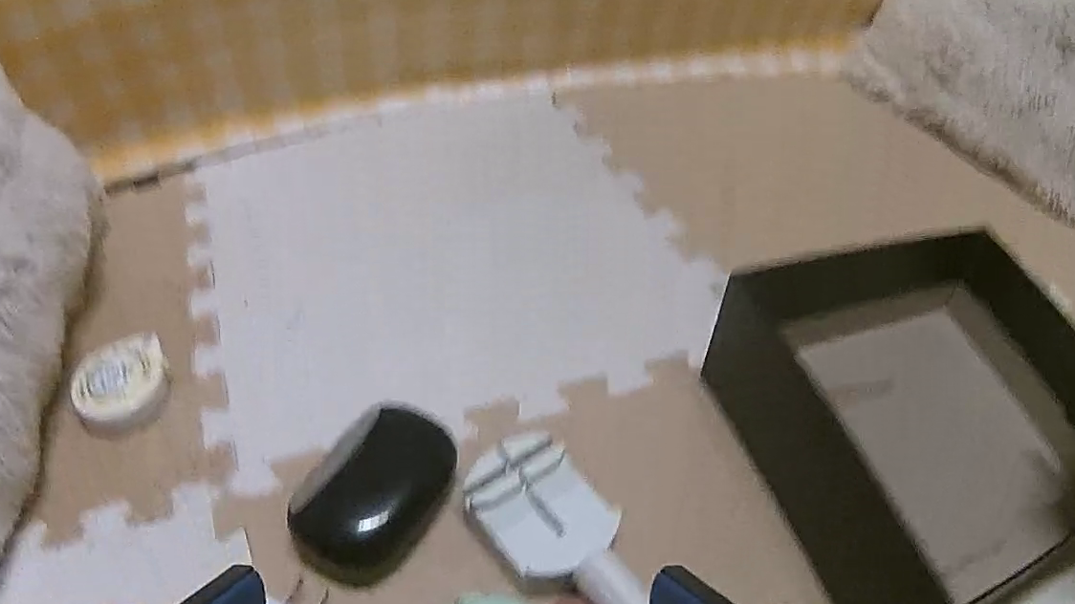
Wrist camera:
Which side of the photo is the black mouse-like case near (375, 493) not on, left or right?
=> right
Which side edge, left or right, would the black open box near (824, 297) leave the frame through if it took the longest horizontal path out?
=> left
